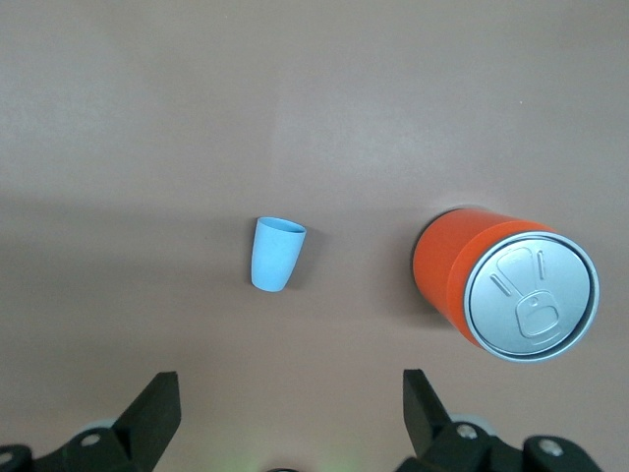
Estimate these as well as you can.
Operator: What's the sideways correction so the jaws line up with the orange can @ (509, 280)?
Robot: right by 247 millimetres
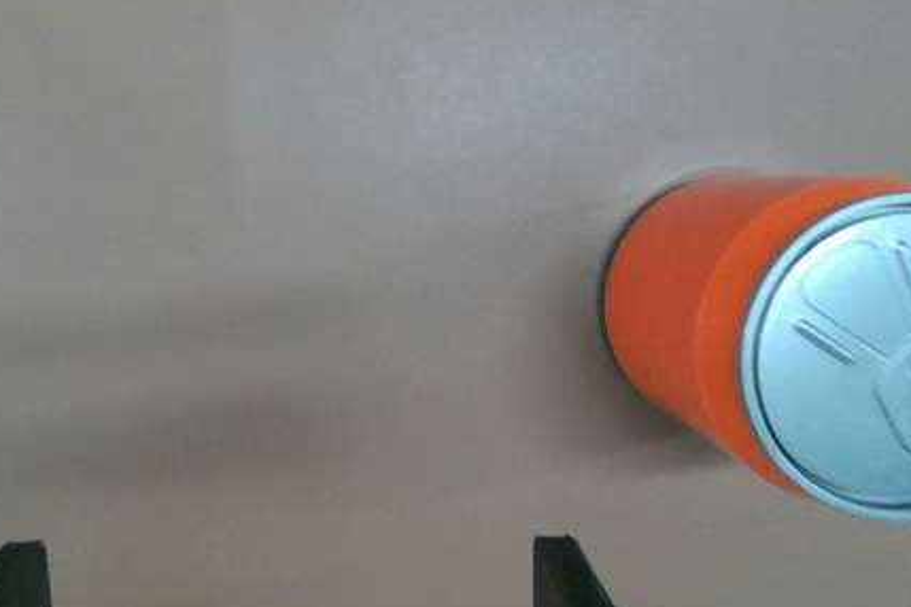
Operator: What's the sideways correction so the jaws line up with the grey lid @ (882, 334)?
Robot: right by 282 millimetres
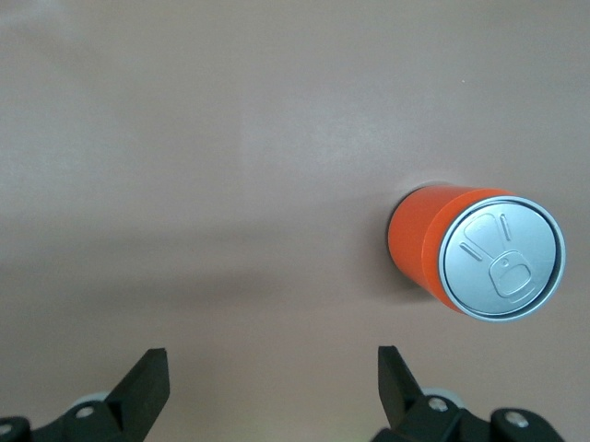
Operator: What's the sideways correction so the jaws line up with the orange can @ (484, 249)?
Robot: right by 255 millimetres
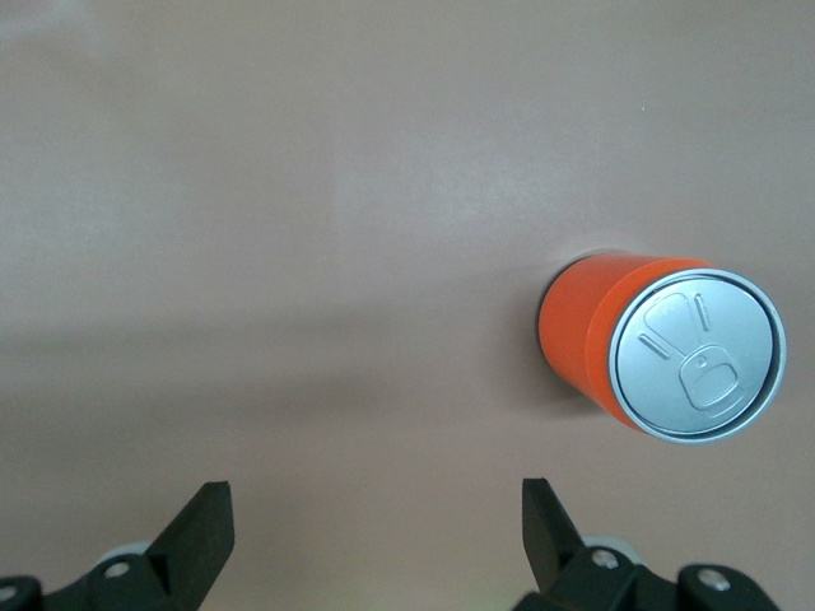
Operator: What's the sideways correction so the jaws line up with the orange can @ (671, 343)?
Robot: right by 255 millimetres
